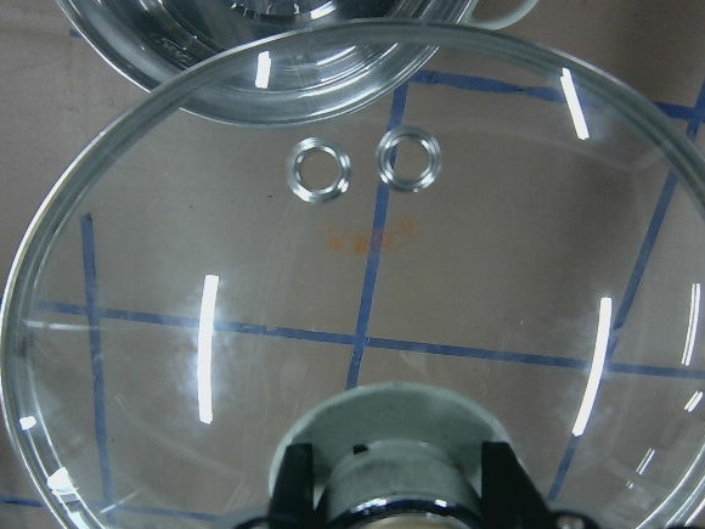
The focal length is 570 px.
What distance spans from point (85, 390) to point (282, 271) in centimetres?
18.1

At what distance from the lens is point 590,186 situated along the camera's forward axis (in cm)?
45.3

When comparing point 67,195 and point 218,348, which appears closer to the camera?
point 67,195

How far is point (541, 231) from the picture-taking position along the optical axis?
475 mm

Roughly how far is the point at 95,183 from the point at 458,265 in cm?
36.2

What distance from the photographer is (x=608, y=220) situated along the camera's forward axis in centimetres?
46.2

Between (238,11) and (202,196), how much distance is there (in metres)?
0.140

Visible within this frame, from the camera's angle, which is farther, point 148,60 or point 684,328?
point 684,328

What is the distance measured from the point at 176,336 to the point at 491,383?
0.939 ft

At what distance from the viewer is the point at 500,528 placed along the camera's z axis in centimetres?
13.6

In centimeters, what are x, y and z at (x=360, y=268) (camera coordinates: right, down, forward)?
(0.7, 0.3, 49.1)

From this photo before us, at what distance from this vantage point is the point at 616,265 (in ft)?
1.575

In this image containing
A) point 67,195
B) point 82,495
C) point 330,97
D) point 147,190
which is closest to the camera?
point 67,195

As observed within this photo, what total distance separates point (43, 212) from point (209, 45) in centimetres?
24.7

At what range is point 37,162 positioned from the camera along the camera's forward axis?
18.02 inches

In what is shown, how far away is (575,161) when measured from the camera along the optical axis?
44.9 centimetres

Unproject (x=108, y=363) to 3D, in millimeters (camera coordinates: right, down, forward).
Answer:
(-191, 77, 443)

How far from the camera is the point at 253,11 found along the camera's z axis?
0.389 metres

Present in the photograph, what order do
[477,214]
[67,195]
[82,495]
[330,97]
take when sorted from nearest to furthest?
[67,195], [82,495], [330,97], [477,214]

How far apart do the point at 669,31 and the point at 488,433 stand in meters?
0.400

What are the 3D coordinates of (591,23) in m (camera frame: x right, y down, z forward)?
(0.176, -0.178, 0.417)

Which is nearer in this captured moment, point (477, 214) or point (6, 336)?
point (6, 336)

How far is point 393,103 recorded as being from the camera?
0.436m
